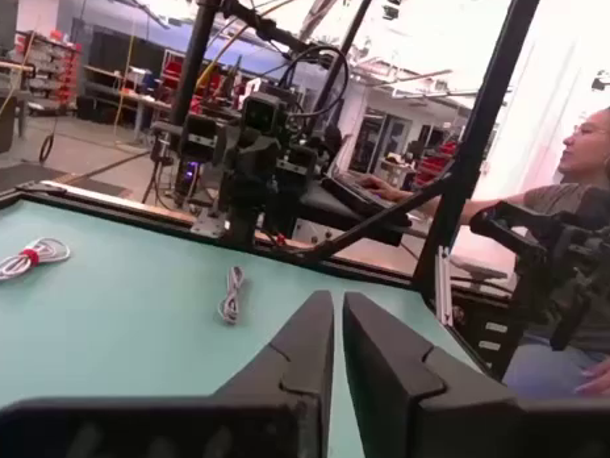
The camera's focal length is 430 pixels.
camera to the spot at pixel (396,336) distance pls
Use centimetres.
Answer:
7.9
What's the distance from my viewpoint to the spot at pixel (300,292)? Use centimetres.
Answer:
65.8
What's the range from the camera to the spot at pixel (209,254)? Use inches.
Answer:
27.6
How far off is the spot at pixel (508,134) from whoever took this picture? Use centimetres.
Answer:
367.3
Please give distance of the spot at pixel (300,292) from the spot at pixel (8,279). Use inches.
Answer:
14.9
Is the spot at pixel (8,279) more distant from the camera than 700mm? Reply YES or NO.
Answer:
NO.
